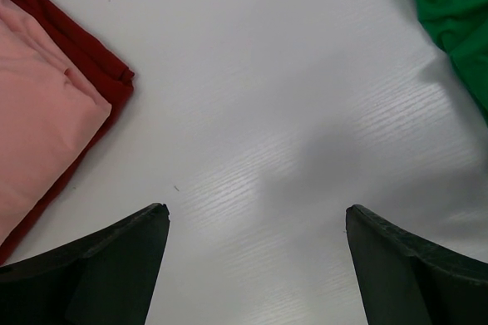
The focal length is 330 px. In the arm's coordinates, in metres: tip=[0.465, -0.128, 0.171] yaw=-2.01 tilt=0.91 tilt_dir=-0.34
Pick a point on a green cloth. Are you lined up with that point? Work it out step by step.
Green cloth: at (474, 11)
Where the gripper would land if lowered vertically: (282, 194)
Offset right in the image ≈ 0.156 m
Offset up in the image ≈ 0.146 m
Image right, in the arm's axes = (cos(yaw), sin(yaw)) = (cos(-2.01), sin(-2.01)) = (-0.425, -0.905)
Image up, in the arm's axes = (-sin(yaw), cos(yaw)) = (0.905, -0.425)
Move = offset right · image right + offset up · image up = 0.156 · (-0.425, -0.905) + 0.146 · (0.905, -0.425) = (0.066, -0.203) m
New position = tip + move = (0.465, -0.128) + (0.066, -0.203) = (0.531, -0.331) m
Length of the move = √(0.066² + (-0.203)²) = 0.213 m
Lined up (within 0.02 m)? 0.213 ≥ 0.02, so no
